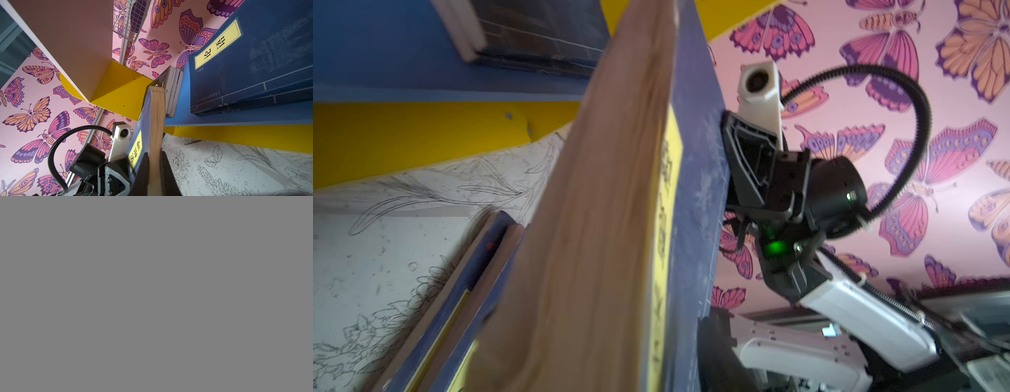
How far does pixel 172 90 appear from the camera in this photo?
0.32 meters

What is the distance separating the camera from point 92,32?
22.6 centimetres

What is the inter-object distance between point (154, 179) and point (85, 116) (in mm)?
812

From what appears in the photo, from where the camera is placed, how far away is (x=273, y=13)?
124 millimetres

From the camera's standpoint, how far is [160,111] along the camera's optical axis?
4.11 inches

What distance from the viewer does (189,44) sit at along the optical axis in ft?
1.76

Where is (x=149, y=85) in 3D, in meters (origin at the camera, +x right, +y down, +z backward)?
(-0.018, -0.043, -0.501)

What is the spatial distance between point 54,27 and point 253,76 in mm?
243

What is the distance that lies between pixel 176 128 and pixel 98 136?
0.54m

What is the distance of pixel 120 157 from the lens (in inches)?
10.54

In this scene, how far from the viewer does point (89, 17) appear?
195mm

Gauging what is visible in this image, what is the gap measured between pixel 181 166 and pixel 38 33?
48.6 cm

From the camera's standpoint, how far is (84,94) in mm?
328

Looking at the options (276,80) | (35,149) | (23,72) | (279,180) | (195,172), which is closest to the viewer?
(276,80)

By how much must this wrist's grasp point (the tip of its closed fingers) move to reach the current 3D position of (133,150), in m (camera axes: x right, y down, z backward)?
(-0.033, 0.036, -0.091)

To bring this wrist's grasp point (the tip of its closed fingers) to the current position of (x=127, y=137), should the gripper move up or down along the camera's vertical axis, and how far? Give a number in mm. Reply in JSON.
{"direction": "down", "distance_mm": 44}

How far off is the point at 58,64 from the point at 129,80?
333 millimetres

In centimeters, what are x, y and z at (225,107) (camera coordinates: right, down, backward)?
(10.6, 1.7, -16.2)

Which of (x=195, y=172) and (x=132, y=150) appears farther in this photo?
(x=195, y=172)

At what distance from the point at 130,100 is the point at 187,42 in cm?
37.4

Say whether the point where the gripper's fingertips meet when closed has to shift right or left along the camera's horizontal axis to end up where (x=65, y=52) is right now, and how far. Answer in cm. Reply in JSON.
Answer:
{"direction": "left", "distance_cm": 13.5}

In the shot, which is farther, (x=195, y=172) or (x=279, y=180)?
(x=195, y=172)

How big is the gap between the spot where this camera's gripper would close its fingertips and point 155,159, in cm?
0.5

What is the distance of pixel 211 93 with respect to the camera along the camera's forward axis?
0.18m

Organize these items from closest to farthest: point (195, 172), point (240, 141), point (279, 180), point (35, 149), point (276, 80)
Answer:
point (276, 80) → point (279, 180) → point (240, 141) → point (195, 172) → point (35, 149)

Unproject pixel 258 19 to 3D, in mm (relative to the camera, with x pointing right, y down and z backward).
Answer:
(132, -89, -138)

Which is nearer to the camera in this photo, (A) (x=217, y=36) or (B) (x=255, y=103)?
(B) (x=255, y=103)
